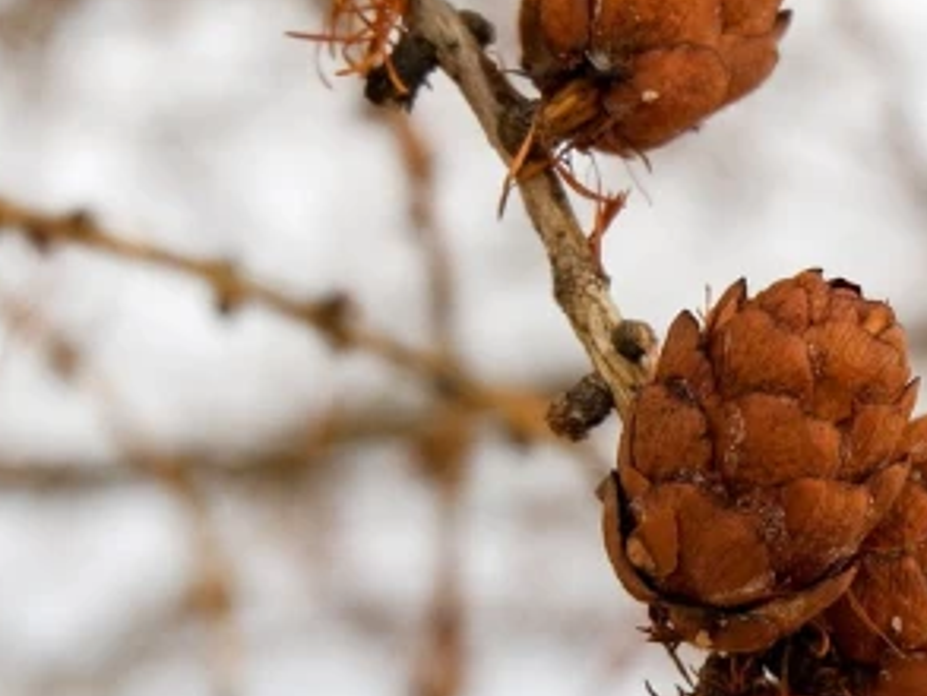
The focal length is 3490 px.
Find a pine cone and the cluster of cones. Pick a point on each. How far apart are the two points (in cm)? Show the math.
Pine cone: at (760, 460), depth ≈ 22.6 cm
Cluster of cones: at (776, 441), depth ≈ 22.6 cm
Gap across the image ≈ 0.2 cm
Depth gap = 22.6 − 22.6 = 0.0 cm
Distance = √(gap across the image² + depth gap²) = √(0.2² + 0.0²) = 0.2 cm
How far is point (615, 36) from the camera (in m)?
0.251
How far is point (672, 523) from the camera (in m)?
0.226
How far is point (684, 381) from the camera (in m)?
0.229
